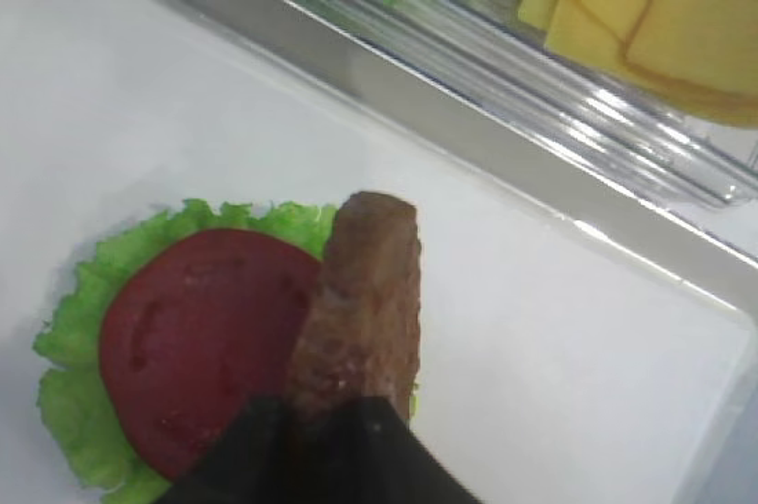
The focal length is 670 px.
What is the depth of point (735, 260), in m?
0.240
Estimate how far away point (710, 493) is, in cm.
25.5
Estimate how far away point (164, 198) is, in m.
0.233
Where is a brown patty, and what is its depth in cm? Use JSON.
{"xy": [354, 350], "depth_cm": 11.6}
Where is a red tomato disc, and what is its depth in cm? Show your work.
Location: (201, 327)
Endpoints: (116, 410), (304, 252)
Apparent span = sqrt((304 - 116)^2 + (410 - 252)^2) = 246 px
Physical span: about 7.6 cm
Depth = focal length * physical span / apparent span = 670 * 7.6 / 246 = 20.7 cm
